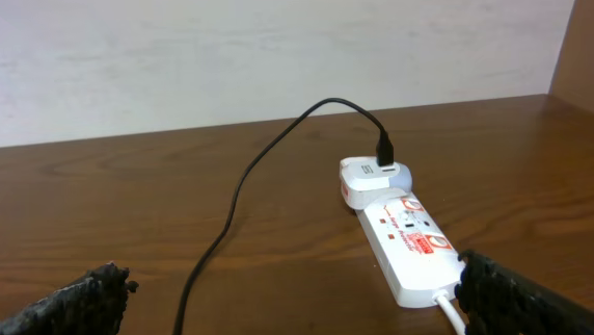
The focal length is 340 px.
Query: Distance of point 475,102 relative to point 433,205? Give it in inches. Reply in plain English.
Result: My estimate is 13.5 inches.
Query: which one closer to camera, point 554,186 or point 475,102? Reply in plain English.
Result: Point 554,186 is nearer the lens.
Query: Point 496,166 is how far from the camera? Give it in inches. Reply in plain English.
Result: It's 17.5 inches away.
